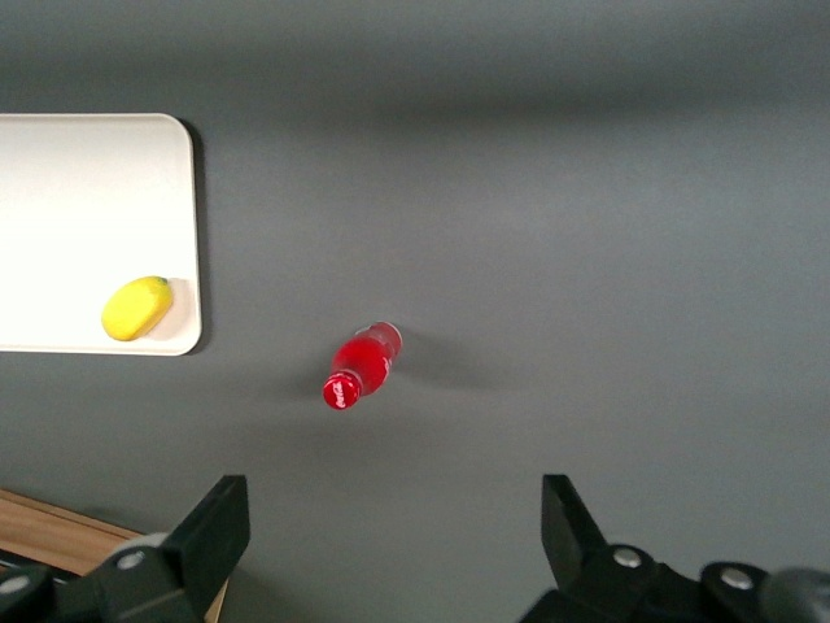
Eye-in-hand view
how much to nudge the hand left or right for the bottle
left 0.043m
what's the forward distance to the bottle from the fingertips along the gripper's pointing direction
0.278m
